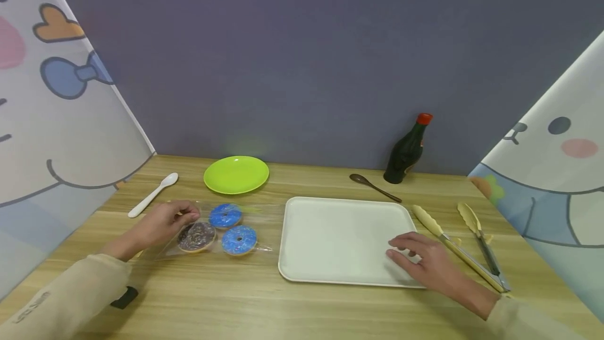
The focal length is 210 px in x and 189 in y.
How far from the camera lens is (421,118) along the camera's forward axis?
51.1 cm

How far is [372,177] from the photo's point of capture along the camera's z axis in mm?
646

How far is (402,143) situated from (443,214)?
0.225 m

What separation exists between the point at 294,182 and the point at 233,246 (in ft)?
0.829

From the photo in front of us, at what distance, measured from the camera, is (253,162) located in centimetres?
59.0

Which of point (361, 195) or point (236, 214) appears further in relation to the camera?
point (361, 195)

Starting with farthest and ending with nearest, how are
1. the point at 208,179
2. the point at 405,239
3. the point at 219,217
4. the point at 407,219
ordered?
1. the point at 208,179
2. the point at 407,219
3. the point at 219,217
4. the point at 405,239

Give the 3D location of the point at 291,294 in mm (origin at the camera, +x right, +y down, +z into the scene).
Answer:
(-22, 240, 370)

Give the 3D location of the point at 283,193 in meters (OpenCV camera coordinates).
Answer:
(-0.053, 0.067, 0.559)

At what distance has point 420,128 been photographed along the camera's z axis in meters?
0.526

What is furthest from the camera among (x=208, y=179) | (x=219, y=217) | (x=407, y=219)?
(x=208, y=179)

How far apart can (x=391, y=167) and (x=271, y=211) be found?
364mm

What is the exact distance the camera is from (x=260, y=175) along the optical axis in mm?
578

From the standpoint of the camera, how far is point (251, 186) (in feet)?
1.834

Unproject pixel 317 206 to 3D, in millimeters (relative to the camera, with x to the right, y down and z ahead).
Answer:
(34, 98, 517)

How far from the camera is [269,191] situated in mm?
561

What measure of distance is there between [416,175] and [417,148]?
0.160 m

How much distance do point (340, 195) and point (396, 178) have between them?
19.4cm

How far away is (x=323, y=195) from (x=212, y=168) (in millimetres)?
308

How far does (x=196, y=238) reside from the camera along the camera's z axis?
418mm

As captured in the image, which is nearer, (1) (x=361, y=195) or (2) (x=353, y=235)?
(2) (x=353, y=235)

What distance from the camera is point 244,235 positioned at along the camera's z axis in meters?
0.429

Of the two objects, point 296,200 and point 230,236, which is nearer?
point 230,236
